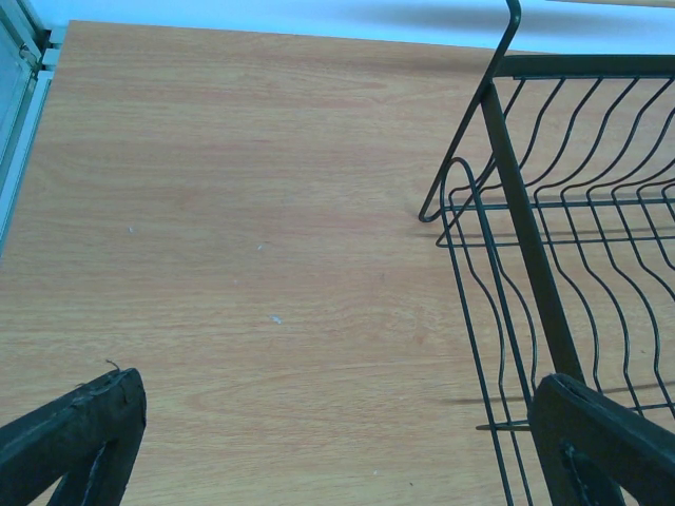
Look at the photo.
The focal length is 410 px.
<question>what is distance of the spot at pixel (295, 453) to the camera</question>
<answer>~273 millimetres</answer>
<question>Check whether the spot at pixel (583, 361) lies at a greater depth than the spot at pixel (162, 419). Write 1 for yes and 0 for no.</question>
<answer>1</answer>
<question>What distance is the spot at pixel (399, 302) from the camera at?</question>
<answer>~326 millimetres</answer>
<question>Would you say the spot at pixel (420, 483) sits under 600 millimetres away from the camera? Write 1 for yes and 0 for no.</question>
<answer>1</answer>
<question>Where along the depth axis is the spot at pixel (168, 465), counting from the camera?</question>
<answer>~261 millimetres</answer>
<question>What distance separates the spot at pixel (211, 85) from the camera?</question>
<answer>~393 millimetres</answer>
